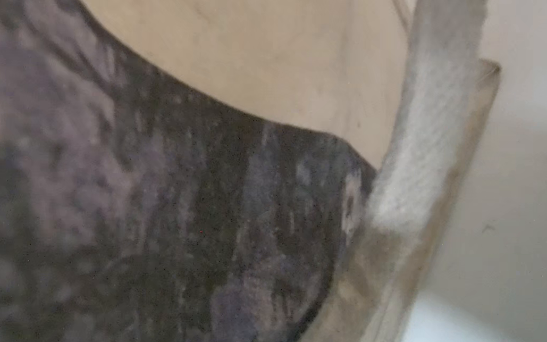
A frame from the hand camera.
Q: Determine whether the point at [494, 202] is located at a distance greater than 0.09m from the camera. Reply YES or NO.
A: YES
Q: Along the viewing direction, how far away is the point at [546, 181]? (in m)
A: 0.21m
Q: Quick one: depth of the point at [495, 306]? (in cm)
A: 19cm
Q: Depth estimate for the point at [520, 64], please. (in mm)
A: 237mm
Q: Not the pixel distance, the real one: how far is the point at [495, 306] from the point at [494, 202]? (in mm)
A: 52mm
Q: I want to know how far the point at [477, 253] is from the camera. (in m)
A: 0.21m
